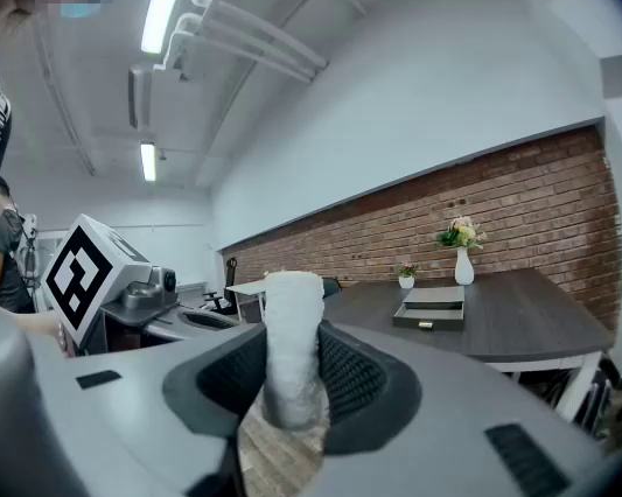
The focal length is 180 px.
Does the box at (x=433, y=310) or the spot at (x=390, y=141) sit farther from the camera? The spot at (x=390, y=141)
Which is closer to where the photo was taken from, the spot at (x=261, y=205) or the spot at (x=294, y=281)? The spot at (x=294, y=281)
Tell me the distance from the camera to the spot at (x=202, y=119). 1.85 m
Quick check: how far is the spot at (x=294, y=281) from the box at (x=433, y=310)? 0.72 m
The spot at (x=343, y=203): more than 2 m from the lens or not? No
